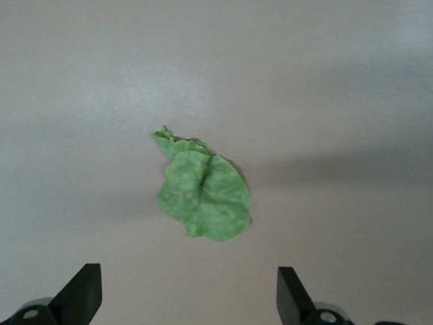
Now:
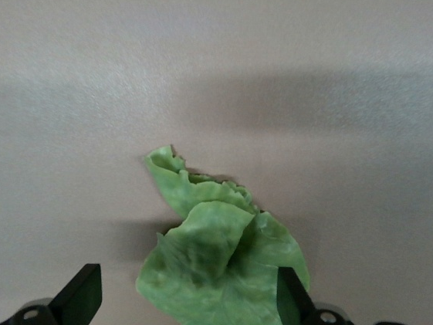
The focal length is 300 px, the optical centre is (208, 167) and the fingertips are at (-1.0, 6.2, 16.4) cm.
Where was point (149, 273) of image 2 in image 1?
[161, 195]
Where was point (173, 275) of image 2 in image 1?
[172, 194]
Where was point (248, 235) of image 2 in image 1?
[209, 168]
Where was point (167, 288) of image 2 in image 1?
[170, 201]
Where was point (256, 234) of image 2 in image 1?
[212, 167]
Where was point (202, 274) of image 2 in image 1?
[186, 190]
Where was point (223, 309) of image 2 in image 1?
[200, 209]
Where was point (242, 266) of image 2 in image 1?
[208, 185]
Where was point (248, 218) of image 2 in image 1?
[205, 157]
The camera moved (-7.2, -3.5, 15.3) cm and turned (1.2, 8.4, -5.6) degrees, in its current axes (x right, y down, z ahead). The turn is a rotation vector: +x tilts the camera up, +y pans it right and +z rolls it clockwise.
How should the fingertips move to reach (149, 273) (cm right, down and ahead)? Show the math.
Match in image 1: (161, 195)
Lens distortion: small
Corrected for the turn = (161, 195) rotated by (-1.2, -8.4, 5.6) degrees = (111, 195)
Disparity in y = 195 - 273 = -78 px
Pixels from centre = 195 - 167 = 28 px
Depth = (focal length * move down - pixels from centre * move ahead) / disparity = (300 * (-3.5) - 28 * 15.3) / (-78) = (-1050 - 428.4) / (-78) = -1478.4 / (-78) = 19.0 cm
Right of the camera = (x - centre x) * depth / focal length = (149 - 208) * 19.0 / 300 = -3.7 cm
Down from the camera = (y - centre y) * depth / focal length = (273 - 167) * 19.0 / 300 = 6.7 cm
From the fingertips = (right, down, depth) - fingertips = (-3.7, 6.7, 19.0) - (-1.0, 6.2, 16.4) = (-2.7, 0.5, 2.6) cm
Between the fingers? no
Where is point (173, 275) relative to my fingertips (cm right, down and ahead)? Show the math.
Match in image 1: (172, 194)
Lens distortion: small
Corrected for the turn = (172, 194) rotated by (-1.2, -8.4, 5.6) degrees = (123, 195)
Disparity in y = 195 - 275 = -80 px
Pixels from centre = 195 - 167 = 28 px
Depth = (focal length * move down - pixels from centre * move ahead) / disparity = (300 * (-3.5) - 28 * 15.3) / (-80) = (-1050 - 428.4) / (-80) = -1478.4 / (-80) = 18.5 cm
Right of the camera = (x - centre x) * depth / focal length = (173 - 208) * 18.5 / 300 = -2.2 cm
Down from the camera = (y - centre y) * depth / focal length = (275 - 167) * 18.5 / 300 = 6.7 cm
From the fingertips = (right, down, depth) - fingertips = (-2.2, 6.7, 18.5) - (-1.0, 6.2, 16.4) = (-1.2, 0.5, 2.1) cm
Between the fingers? no
